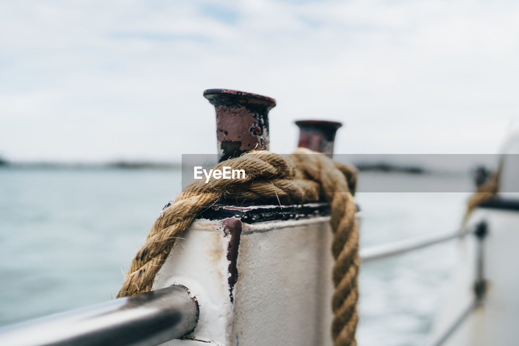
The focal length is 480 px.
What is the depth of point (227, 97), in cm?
88.2
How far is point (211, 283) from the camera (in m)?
0.776
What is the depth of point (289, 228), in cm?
89.0
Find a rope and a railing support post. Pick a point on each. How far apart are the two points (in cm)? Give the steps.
Rope: at (484, 192), depth ≈ 215.7 cm
Railing support post: at (479, 261), depth ≈ 206.2 cm
Offset across the image ≈ 30.5 cm
Depth offset = 215.7 − 206.2 = 9.5 cm
Straight-line distance = √(offset across the image² + depth offset²) = √(30.5² + 9.5²) = 31.9 cm
